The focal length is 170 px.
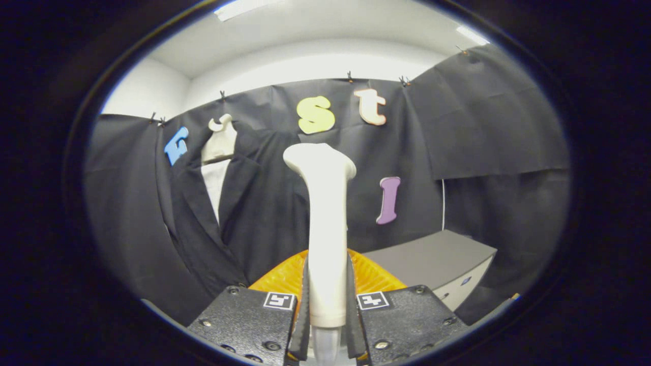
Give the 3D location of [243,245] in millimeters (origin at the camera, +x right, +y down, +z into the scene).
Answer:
(-192, 141, 316)

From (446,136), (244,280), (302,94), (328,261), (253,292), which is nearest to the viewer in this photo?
(253,292)

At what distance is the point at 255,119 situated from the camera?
0.76m

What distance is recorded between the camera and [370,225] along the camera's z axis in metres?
0.87

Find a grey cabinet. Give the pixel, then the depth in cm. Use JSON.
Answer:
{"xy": [437, 262], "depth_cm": 39.9}

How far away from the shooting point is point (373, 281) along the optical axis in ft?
0.28

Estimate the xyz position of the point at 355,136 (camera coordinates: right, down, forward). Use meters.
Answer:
(0.131, -0.314, 0.810)

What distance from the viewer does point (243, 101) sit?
757 mm

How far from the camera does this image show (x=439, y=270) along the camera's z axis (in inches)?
13.95

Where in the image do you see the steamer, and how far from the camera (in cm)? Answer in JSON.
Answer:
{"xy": [325, 229], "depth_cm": 12.8}

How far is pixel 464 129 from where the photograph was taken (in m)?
0.56

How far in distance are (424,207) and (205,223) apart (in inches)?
41.01

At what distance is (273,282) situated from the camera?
8.4cm

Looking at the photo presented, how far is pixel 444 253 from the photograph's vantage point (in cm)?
43.3

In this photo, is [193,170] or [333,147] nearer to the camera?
[193,170]

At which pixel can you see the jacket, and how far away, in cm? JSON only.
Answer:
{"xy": [223, 213], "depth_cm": 30.3}

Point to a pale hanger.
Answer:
[222,140]

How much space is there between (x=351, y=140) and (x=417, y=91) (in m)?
0.59

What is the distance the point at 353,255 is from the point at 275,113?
893 millimetres

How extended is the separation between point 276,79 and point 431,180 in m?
1.19
